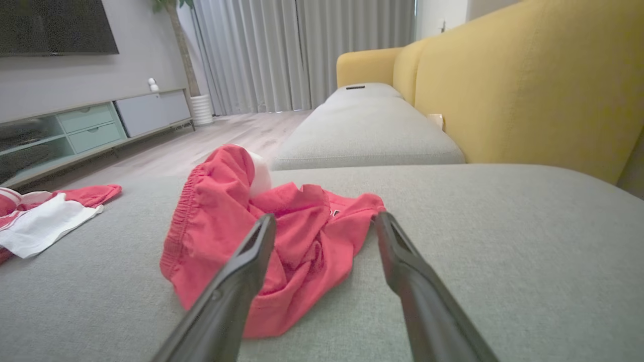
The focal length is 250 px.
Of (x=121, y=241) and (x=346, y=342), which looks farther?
(x=121, y=241)

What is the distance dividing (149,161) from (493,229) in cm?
247.4

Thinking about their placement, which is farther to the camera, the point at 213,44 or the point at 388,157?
the point at 213,44

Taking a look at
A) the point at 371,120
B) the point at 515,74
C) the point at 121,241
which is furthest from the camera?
the point at 371,120

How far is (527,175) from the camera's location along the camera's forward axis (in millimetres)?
404

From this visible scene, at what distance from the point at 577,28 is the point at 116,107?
281.8 centimetres

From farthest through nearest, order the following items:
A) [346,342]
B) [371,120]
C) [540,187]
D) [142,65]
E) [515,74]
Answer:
1. [142,65]
2. [371,120]
3. [515,74]
4. [540,187]
5. [346,342]

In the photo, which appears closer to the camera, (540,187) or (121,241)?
(121,241)

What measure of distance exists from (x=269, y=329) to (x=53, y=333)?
0.212m

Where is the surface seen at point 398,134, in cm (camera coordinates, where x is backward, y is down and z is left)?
(-73.5, -19.8, -22.5)

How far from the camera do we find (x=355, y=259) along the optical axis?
24.9 cm

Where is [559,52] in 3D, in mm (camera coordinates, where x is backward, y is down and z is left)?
(-450, -288, -456)

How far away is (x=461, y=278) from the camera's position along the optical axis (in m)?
0.220

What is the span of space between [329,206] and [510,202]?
0.249 metres

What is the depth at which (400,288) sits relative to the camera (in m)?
0.081

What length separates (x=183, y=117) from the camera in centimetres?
290.8

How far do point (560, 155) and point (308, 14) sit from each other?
146.61 inches

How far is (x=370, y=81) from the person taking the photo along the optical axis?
8.918ft

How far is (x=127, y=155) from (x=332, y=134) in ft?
8.010

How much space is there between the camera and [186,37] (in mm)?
3319

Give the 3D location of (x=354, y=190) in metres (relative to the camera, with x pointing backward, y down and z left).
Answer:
(-0.377, -0.016, -0.049)

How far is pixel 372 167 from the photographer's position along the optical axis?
488 mm

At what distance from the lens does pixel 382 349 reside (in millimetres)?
178
